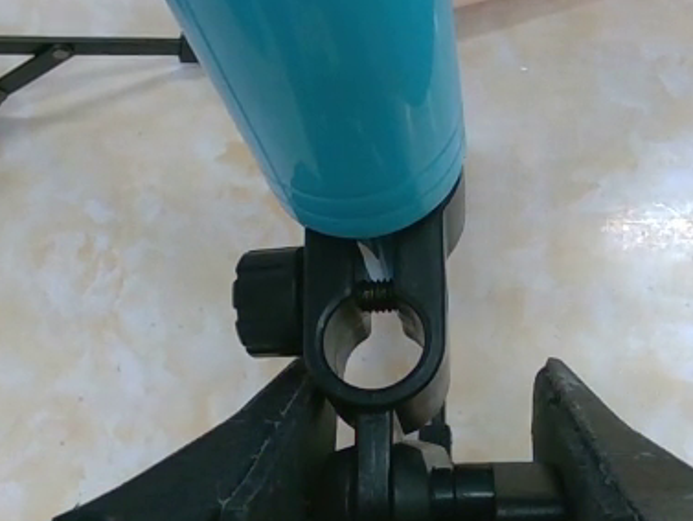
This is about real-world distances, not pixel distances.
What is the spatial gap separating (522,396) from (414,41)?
0.221 metres

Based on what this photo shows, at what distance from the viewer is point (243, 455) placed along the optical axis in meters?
0.097

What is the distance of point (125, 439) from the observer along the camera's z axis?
317 millimetres

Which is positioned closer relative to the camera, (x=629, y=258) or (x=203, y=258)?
(x=629, y=258)

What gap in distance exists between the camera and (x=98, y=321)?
1.091ft

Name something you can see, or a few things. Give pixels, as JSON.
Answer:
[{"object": "small black tripod stand", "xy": [374, 348]}]

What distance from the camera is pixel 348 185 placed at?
0.368ft

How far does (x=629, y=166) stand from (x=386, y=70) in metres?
0.241

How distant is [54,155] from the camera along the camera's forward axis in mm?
357

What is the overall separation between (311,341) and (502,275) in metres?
0.196

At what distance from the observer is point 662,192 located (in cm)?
30.6

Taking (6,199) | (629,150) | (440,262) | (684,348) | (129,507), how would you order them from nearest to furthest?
(129,507) < (440,262) < (684,348) < (629,150) < (6,199)

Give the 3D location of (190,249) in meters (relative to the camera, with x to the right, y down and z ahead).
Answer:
(-0.063, -0.004, 0.334)

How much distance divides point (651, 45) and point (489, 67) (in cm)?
6.8

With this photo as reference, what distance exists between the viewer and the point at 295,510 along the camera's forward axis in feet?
0.337

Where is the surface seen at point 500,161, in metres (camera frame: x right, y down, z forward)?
(0.063, -0.040, 0.321)

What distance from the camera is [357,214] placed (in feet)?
0.385

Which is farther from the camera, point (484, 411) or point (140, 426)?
point (140, 426)
